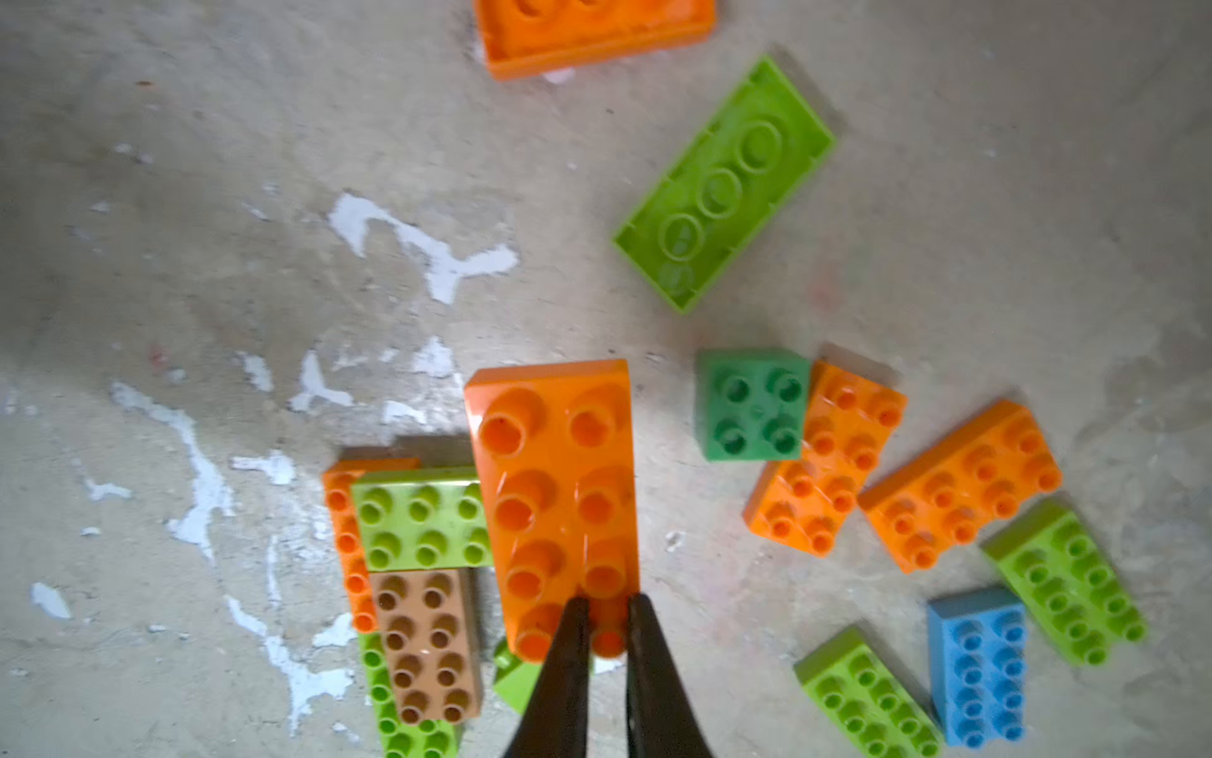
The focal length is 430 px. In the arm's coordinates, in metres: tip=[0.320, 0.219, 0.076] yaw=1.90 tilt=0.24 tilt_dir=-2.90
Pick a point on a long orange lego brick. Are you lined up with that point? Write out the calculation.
Long orange lego brick: at (558, 473)
Where the gripper would land: (606, 620)
Offset right in the picture: about -0.010 m
Offset up in the picture: about 0.035 m
Picture right, in the arm's axes = (cos(yaw), sin(yaw)) = (cos(1.90), sin(1.90)) = (-0.323, 0.946)
Picture up, in the arm's axes = (-sin(yaw), cos(yaw)) = (-0.946, -0.323)
Move = offset right * picture right + offset up * picture up = -0.010 * (-0.323, 0.946) + 0.035 * (-0.946, -0.323) = (-0.030, -0.021) m
Target = tip + move = (0.320, 0.219) + (-0.030, -0.021) = (0.290, 0.198) m
Distance to move = sqrt((-0.030)^2 + (-0.021)^2) = 0.037 m
Lined up (within 0.02 m)? 0.037 >= 0.02, so no
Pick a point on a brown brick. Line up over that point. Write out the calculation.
Brown brick: at (425, 642)
Where the gripper would land: (606, 620)
Offset right in the picture: about -0.065 m
Offset up in the picture: about -0.052 m
Picture right, in the arm's axes = (cos(yaw), sin(yaw)) = (cos(1.90), sin(1.90)) = (-0.323, 0.946)
Picture up, in the arm's axes = (-sin(yaw), cos(yaw)) = (-0.946, -0.323)
Move = offset right * picture right + offset up * picture up = -0.065 * (-0.323, 0.946) + (-0.052) * (-0.946, -0.323) = (0.070, -0.045) m
Target = tip + move = (0.320, 0.219) + (0.070, -0.045) = (0.390, 0.174) m
Distance to move = sqrt(0.070^2 + (-0.045)^2) = 0.083 m
Lined up to begin with (within 0.02 m)? 0.083 >= 0.02, so no
